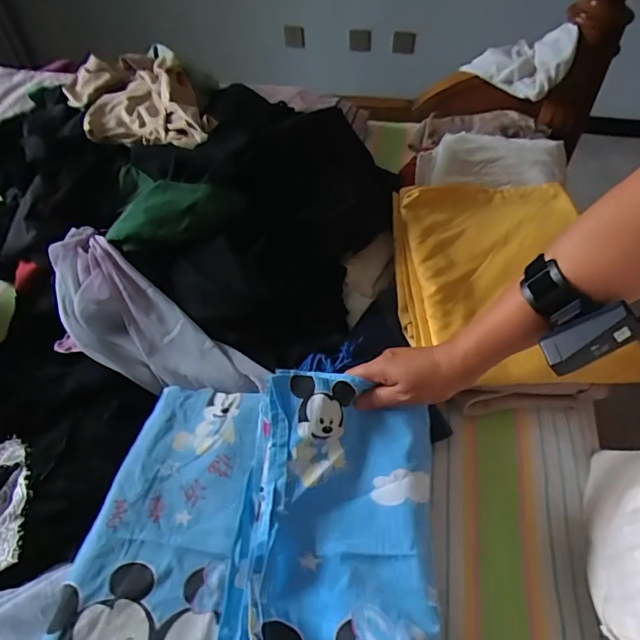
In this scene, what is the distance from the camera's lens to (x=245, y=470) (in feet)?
1.767

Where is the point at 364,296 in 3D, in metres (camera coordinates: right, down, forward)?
(0.070, -0.036, 0.740)

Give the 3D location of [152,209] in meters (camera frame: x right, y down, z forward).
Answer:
(-0.227, -0.149, 0.646)

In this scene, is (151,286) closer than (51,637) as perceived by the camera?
No

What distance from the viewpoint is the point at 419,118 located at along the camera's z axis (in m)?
1.150

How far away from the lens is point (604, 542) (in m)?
0.452

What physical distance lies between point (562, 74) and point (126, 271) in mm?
957

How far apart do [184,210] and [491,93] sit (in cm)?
80.1

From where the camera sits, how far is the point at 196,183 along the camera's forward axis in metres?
0.667

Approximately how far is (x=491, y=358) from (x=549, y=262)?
9.9 cm

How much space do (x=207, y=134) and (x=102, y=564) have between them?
60.5cm

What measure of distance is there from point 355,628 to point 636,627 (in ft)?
0.711

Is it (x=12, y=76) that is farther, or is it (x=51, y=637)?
(x=12, y=76)

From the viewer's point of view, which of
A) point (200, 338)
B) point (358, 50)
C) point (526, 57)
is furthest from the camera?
point (358, 50)

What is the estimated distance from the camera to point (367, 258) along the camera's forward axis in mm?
761

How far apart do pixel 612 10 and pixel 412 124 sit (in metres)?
0.425

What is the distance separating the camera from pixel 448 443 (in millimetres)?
624

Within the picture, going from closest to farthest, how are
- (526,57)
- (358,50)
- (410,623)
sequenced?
1. (410,623)
2. (526,57)
3. (358,50)

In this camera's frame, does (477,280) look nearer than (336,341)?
No

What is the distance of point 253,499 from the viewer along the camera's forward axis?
0.482 m

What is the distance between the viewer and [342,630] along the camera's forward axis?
412 mm

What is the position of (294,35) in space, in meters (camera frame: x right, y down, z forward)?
(-0.107, -1.178, 1.971)

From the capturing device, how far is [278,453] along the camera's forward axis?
48.1 cm
